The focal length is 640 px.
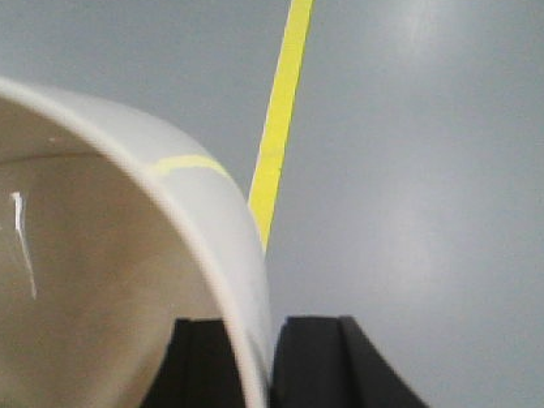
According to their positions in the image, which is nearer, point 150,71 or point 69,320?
point 69,320

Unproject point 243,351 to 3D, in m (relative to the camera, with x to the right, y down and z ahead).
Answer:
(-0.004, 0.021, 0.094)

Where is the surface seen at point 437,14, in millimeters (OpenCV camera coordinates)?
(429, -491, 1674)

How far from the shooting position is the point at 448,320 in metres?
1.151

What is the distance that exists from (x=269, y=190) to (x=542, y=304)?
0.544 meters

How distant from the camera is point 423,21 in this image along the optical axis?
1.651m

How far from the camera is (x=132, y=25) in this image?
5.088 ft

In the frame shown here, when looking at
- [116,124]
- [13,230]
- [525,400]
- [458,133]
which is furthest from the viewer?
[458,133]

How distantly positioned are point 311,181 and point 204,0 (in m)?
0.625

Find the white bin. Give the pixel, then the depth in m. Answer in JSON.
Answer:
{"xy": [43, 329], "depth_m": 0.199}

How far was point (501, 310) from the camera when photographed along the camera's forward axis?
46.07 inches

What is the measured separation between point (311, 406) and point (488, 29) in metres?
1.722

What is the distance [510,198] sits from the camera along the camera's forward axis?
4.352 feet

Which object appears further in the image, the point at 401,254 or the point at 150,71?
the point at 150,71

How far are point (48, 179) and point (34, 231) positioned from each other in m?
0.018

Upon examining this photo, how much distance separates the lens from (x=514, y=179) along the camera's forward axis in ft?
4.458

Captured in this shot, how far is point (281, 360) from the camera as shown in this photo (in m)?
0.100

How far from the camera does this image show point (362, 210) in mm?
1278
